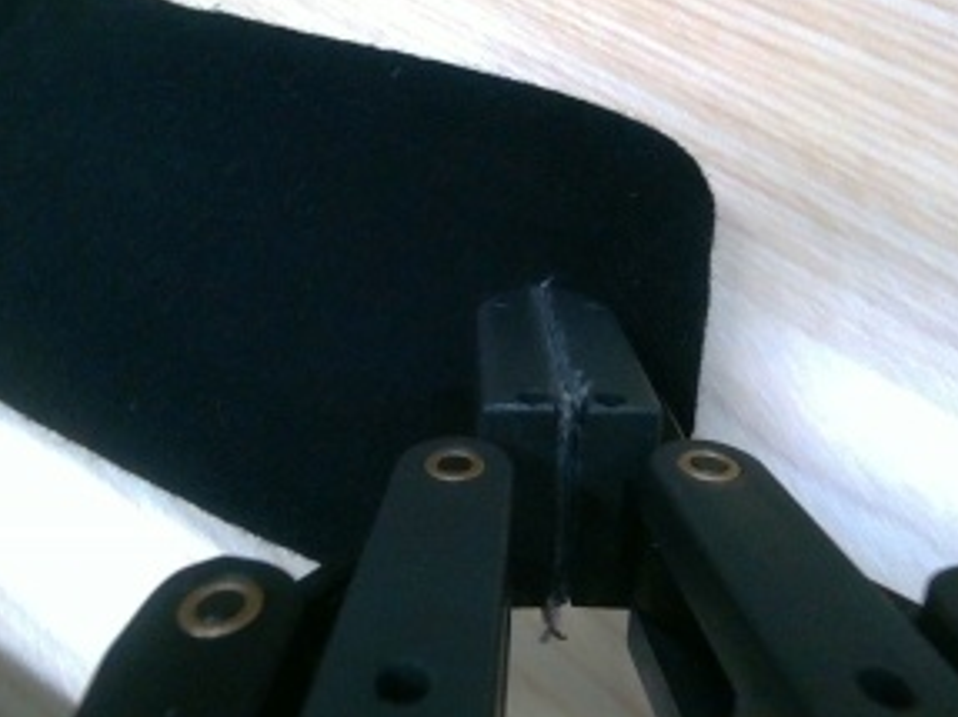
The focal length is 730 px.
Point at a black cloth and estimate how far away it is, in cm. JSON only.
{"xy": [168, 211], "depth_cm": 11.1}
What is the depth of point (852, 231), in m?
0.12
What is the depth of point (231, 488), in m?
0.09
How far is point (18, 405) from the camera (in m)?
0.12
